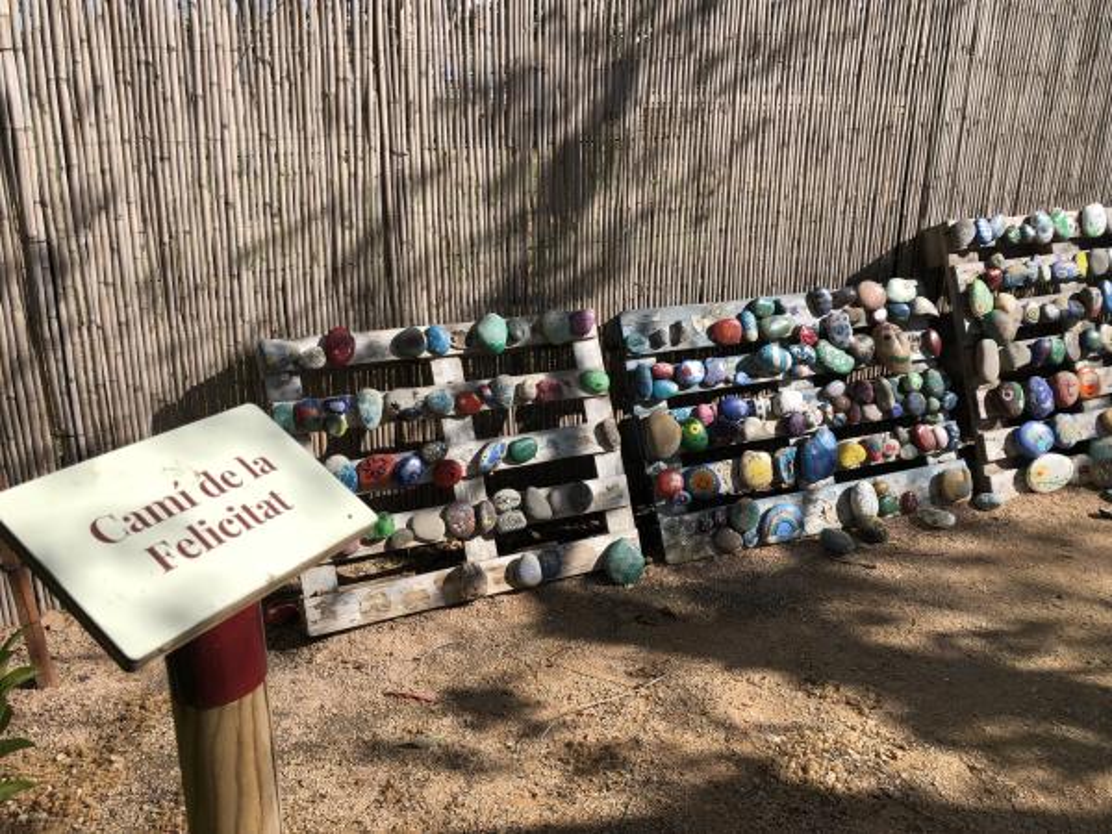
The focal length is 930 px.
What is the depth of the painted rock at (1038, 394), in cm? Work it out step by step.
Endpoints: (1040, 376), (1040, 419)
True size ~ 19.9 cm
Size in the image = 419 - 376 = 43 px
Distance = focal length * true size / size in the image = 930 * 19.9 / 43 = 430.4 cm
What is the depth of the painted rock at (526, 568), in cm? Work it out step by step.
Endpoints: (526, 552), (526, 588)
True size ~ 13.3 cm
Size in the image = 588 - 552 = 36 px
Distance = focal length * true size / size in the image = 930 * 13.3 / 36 = 343.6 cm
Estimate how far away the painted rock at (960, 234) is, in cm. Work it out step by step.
Endpoints: (962, 218), (962, 250)
True size ~ 14.3 cm
Size in the image = 250 - 218 = 32 px
Distance = focal length * true size / size in the image = 930 * 14.3 / 32 = 415.6 cm
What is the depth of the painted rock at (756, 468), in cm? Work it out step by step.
Endpoints: (756, 451), (756, 491)
True size ~ 16.5 cm
Size in the image = 491 - 451 = 40 px
Distance = focal length * true size / size in the image = 930 * 16.5 / 40 = 383.6 cm
